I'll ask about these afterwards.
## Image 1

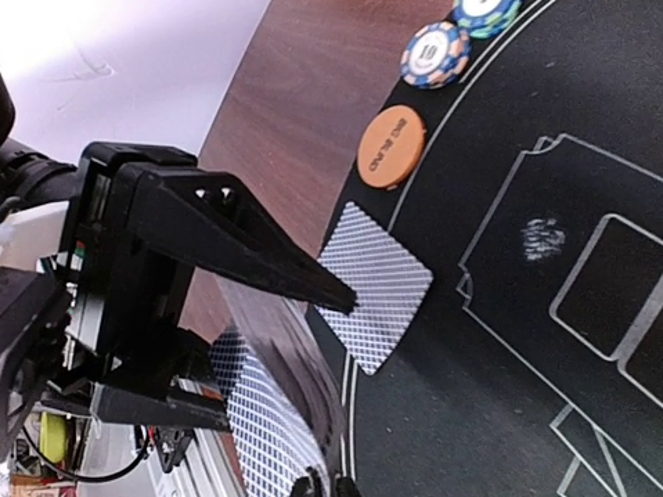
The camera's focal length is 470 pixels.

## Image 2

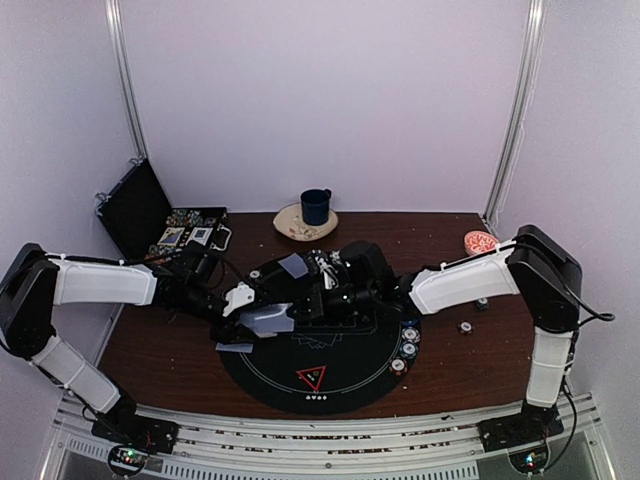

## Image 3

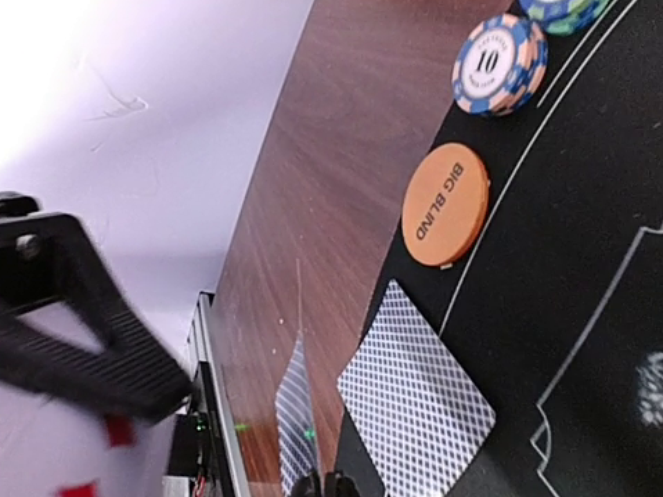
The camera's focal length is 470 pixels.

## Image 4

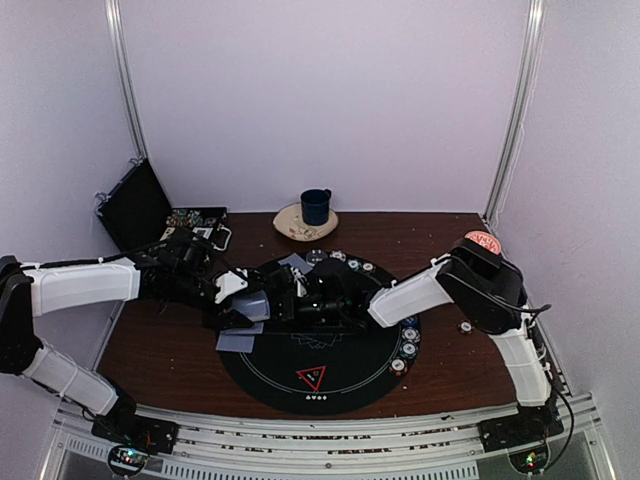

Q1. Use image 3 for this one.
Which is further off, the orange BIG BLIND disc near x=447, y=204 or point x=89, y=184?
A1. Point x=89, y=184

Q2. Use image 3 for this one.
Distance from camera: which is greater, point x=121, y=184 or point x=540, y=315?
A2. Point x=121, y=184

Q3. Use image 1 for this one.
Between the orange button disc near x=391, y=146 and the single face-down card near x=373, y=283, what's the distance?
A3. Around 7.6 centimeters

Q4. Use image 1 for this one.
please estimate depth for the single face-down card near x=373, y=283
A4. Around 24.5 centimeters

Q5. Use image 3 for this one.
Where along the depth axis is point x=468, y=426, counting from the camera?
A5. Around 14.2 centimeters

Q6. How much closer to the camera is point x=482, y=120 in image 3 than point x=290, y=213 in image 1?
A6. 16.4 centimeters

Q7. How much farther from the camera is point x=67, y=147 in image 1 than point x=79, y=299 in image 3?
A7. 39.8 centimeters

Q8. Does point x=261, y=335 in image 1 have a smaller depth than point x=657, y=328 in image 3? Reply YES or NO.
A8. NO

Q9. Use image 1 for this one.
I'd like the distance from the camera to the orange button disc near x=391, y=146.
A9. Around 25.4 centimeters

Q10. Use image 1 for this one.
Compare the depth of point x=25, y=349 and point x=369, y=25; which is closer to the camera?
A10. Point x=25, y=349

